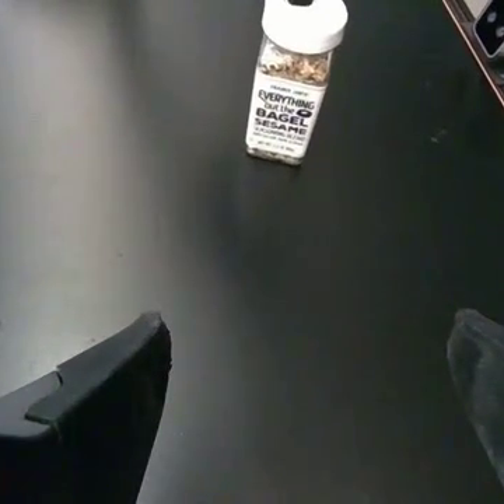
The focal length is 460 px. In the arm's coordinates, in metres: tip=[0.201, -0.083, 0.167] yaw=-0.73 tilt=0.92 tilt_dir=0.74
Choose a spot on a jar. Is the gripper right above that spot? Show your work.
Jar: at (294, 76)
Spot straight below the gripper: (248, 447)
Gap right in the picture ~ 0.012 m
Gap up in the picture ~ 0.180 m
Picture right, in the arm's axes = (cos(yaw), sin(yaw)) = (cos(-0.73), sin(-0.73)) = (0.745, -0.667)
Picture up, in the arm's axes = (-sin(yaw), cos(yaw)) = (0.667, 0.745)
Move = gap right * picture right + gap up * picture up = 0.012 * (0.745, -0.667) + 0.180 * (0.667, 0.745) = (0.129, 0.126) m
New position = tip + move = (0.201, -0.083) + (0.129, 0.126) = (0.330, 0.043) m
Distance to move = sqrt(0.129**2 + 0.126**2) = 0.180 m
Lined up (within 0.02 m)? 0.180 >= 0.02, so no
